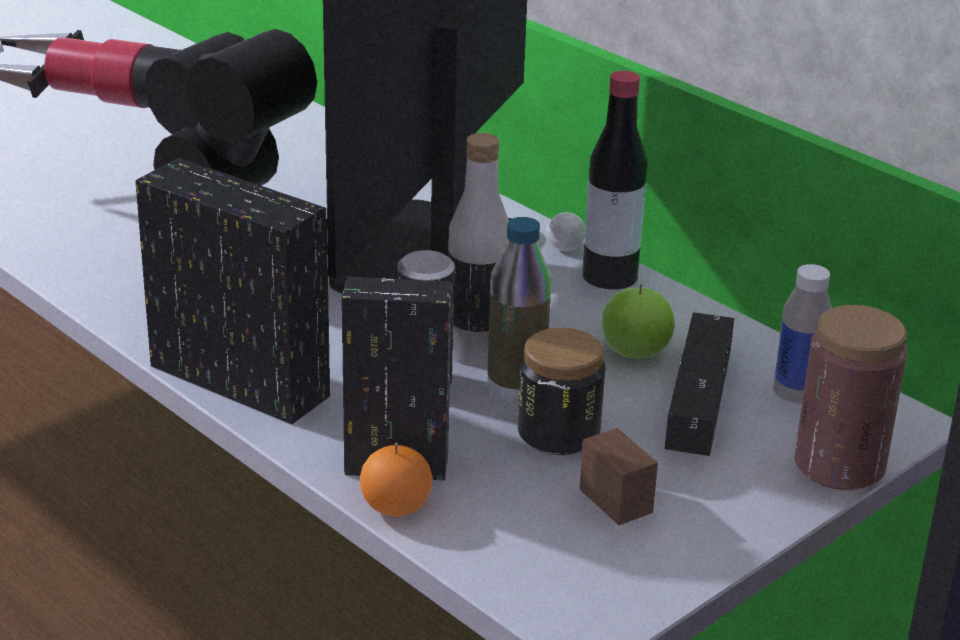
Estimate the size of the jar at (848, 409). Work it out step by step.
True span ≈ 16.4 cm
Opposite edges: (835, 488), (866, 306)
Span in the image = √((866 − 835)² + (488 − 306)²) = 185 px
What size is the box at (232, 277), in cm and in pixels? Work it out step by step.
True span ≈ 21.4 cm
Opposite edges: (230, 175), (235, 400)
Span in the image = √((235 − 230)² + (400 − 175)²) = 225 px
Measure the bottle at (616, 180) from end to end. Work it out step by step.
True span ≈ 23.5 cm
Opposite edges: (608, 288), (626, 71)
Span in the image = √((626 − 608)² + (288 − 71)²) = 218 px
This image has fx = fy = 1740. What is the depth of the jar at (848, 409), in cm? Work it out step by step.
Distance = focal length × true span ÷ span in the image = 1740 × 16.4 ÷ 185 = 154.2 cm
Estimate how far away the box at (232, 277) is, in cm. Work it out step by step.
Distance = focal length × true span ÷ span in the image = 1740 × 21.4 ÷ 225 = 165.5 cm
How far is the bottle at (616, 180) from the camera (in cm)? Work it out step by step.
Distance = focal length × true span ÷ span in the image = 1740 × 23.5 ÷ 218 = 187.6 cm
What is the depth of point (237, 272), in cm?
156.5
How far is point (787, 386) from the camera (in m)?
1.66
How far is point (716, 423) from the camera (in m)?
1.64
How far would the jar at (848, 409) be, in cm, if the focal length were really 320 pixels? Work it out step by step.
Distance = focal length × true span ÷ span in the image = 320 × 16.4 ÷ 185 = 28.4 cm
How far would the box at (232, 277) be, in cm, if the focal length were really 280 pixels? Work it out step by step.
Distance = focal length × true span ÷ span in the image = 280 × 21.4 ÷ 225 = 26.6 cm
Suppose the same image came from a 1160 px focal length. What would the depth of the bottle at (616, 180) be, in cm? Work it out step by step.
Distance = focal length × true span ÷ span in the image = 1160 × 23.5 ÷ 218 = 125.0 cm
